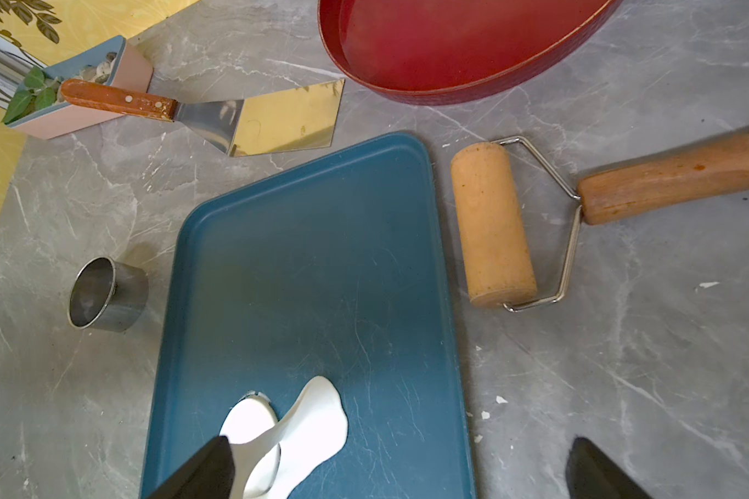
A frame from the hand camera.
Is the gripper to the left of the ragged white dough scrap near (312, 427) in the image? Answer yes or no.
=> no
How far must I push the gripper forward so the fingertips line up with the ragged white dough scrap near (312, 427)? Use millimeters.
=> I'd say 115 mm.
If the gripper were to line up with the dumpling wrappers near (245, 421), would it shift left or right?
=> Easy: left.
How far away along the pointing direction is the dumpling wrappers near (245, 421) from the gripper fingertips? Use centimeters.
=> Still 13.2 cm.
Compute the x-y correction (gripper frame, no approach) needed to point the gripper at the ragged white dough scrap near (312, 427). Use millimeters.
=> It's 57 mm to the left and 133 mm down in the gripper's frame.
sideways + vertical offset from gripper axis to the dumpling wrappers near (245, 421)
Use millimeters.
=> The in-plane displacement from the gripper axis to the dumpling wrappers near (245, 421) amounts to 114 mm to the left and 149 mm down.
